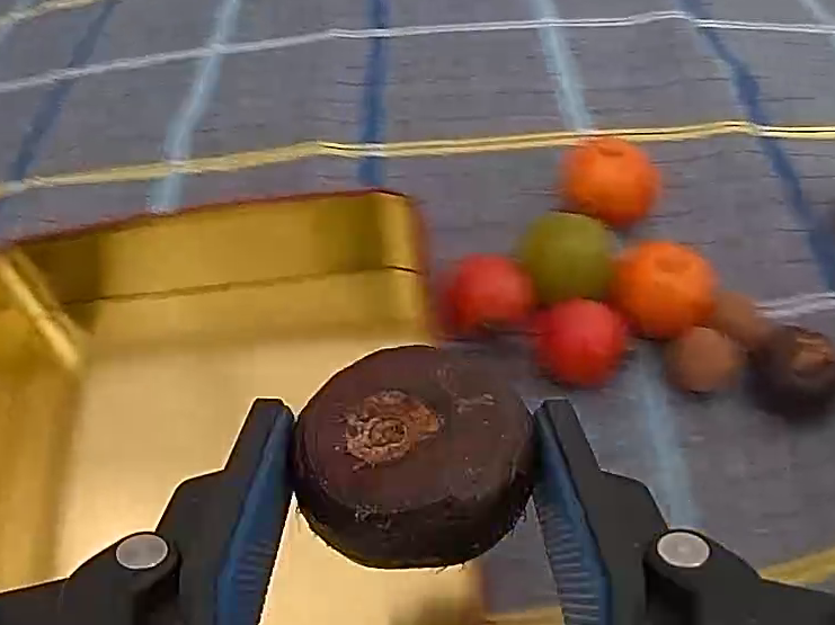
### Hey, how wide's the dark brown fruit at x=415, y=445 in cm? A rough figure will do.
Close to 4 cm.

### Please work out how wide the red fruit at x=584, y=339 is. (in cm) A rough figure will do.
Somewhere near 3 cm.

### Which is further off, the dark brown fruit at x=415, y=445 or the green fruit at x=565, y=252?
The green fruit is more distant.

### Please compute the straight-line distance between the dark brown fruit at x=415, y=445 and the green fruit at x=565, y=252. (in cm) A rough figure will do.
Around 16 cm, point to point.

